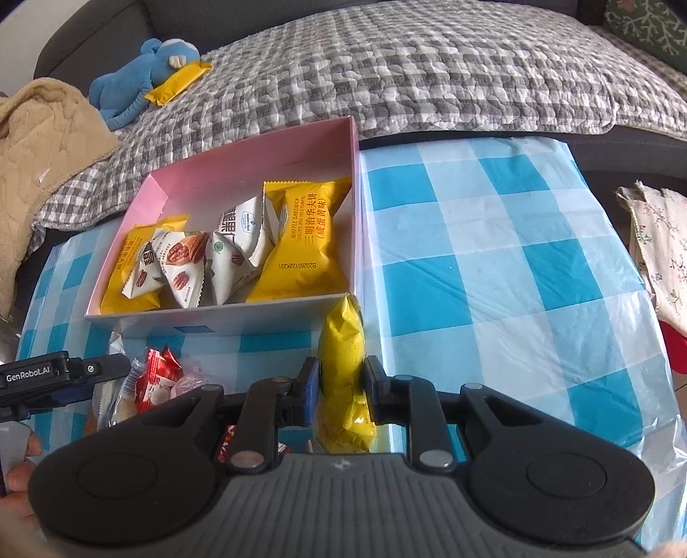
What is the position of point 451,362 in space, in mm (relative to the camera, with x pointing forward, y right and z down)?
(191, 69, 44)

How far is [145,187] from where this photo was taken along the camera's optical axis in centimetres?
31.6

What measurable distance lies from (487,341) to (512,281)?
0.051m

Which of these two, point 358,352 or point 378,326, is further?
point 378,326

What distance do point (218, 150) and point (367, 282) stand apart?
0.223m

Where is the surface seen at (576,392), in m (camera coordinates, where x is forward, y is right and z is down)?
(0.158, 0.153, 0.065)

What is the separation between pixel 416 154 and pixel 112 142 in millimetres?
551

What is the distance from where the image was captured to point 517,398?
16.9 centimetres

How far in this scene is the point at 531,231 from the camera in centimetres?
22.4

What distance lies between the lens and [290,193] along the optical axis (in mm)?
222

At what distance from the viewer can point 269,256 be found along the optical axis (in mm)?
210

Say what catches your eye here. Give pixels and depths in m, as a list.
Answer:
- pink box (241, 172): 0.329 m

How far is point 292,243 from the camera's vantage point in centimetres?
20.6

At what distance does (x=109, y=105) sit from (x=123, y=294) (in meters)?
0.595

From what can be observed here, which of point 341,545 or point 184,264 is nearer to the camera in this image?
point 341,545

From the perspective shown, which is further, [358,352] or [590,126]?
[590,126]

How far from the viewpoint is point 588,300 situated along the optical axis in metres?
0.185

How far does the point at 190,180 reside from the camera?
13.16 inches
